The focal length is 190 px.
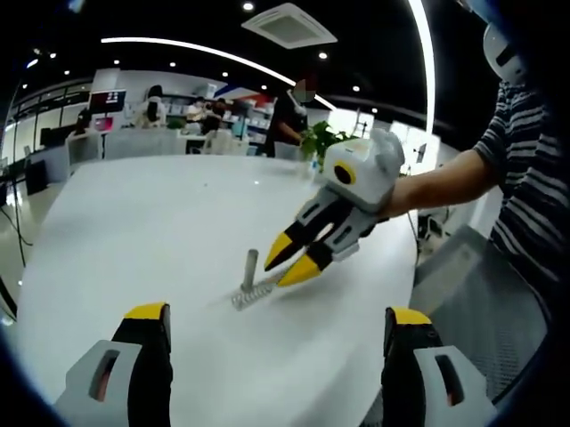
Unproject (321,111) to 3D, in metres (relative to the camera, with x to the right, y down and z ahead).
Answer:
(1.151, -3.169, 4.741)

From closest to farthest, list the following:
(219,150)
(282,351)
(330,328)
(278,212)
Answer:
1. (282,351)
2. (330,328)
3. (278,212)
4. (219,150)

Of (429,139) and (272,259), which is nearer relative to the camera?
(272,259)

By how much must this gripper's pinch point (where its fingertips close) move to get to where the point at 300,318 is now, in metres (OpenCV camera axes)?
(0.018, 0.054, 0.081)

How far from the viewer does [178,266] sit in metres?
0.221

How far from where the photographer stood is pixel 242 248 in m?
0.297

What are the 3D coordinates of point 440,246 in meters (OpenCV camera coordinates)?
(0.372, 0.062, 0.325)

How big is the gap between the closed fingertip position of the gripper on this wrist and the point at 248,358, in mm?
80

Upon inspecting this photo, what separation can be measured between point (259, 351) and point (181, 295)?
4.21 inches

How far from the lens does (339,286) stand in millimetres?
260

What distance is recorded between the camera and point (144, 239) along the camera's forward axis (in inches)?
9.62

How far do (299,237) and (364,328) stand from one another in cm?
14.5

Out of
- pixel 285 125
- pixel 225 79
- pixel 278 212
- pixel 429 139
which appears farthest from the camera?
pixel 225 79

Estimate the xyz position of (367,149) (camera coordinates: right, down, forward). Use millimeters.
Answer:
(83, -70, 162)

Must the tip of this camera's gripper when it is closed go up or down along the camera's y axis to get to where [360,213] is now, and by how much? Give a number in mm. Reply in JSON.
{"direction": "up", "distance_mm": 66}

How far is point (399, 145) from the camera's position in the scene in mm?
146

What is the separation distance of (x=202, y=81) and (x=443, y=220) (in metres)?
6.221

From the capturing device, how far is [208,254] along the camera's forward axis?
26.1cm

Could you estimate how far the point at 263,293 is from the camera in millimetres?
220

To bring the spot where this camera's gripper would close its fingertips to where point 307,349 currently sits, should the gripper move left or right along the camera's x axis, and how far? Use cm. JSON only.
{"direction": "right", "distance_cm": 2.2}

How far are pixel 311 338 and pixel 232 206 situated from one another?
1.126 feet

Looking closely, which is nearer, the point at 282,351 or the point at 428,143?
the point at 282,351

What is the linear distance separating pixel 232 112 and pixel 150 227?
13.676ft

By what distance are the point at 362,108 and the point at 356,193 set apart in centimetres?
525.4

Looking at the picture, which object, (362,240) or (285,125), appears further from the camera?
(285,125)

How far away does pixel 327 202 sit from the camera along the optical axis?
223 mm

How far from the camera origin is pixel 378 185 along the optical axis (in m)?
0.164
